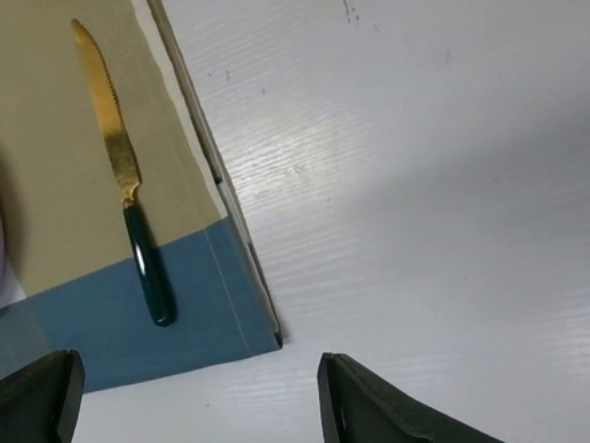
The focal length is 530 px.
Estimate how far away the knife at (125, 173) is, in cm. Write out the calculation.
Actual span: about 18.9 cm
Edges: (86, 29), (166, 324)
Apparent span = sqrt((166 - 86)^2 + (324 - 29)^2) = 306 px
Distance = focal length * actual span / apparent span = 530 * 18.9 / 306 = 32.7 cm
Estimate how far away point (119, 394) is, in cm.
40.4
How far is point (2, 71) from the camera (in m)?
0.347
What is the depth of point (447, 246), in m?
0.275
